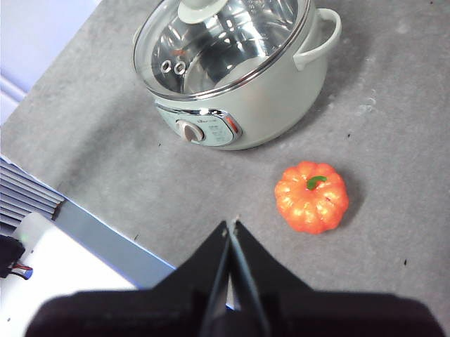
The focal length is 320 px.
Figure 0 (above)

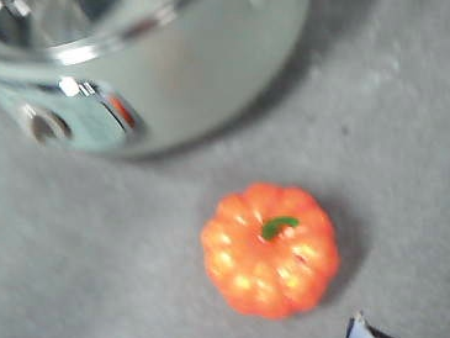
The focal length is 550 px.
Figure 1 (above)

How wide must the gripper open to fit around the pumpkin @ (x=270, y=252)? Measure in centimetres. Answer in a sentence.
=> It's about 7.7 centimeters across.
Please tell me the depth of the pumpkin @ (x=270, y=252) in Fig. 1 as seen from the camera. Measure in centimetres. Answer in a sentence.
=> It's roughly 31.6 centimeters from the lens.
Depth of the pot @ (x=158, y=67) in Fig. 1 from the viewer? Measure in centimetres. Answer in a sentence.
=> That's 32.0 centimeters.
